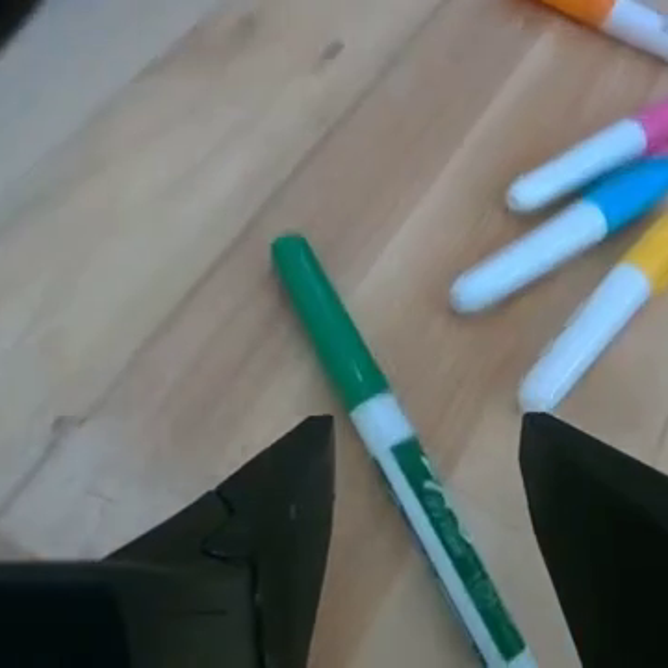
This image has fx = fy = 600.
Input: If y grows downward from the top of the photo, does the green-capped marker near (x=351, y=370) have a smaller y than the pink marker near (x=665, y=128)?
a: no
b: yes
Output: a
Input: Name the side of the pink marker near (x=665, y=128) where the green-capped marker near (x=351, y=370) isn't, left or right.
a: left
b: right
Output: b
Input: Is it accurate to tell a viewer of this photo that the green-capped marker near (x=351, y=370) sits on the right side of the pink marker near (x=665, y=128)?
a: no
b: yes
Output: a
